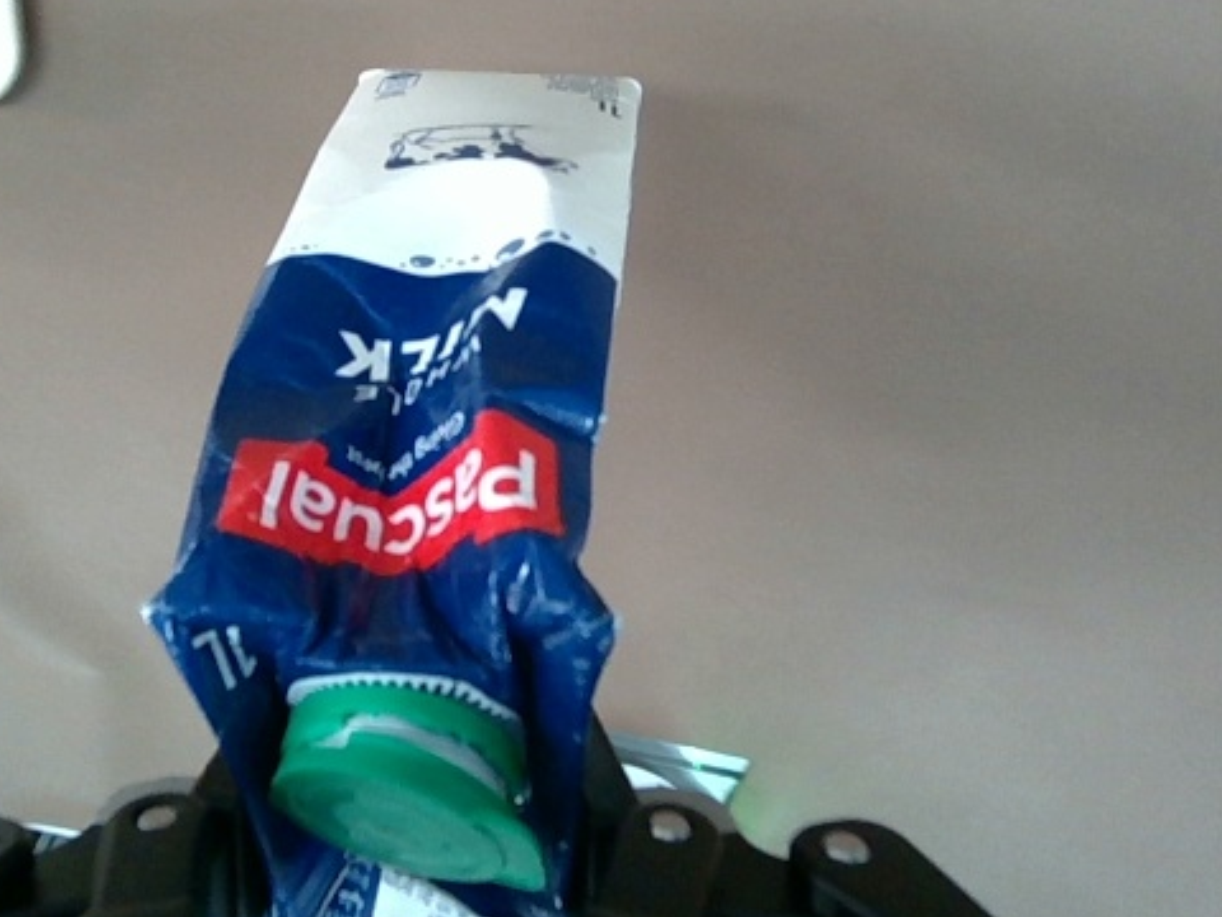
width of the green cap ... 3 centimetres
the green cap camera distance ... 11 centimetres
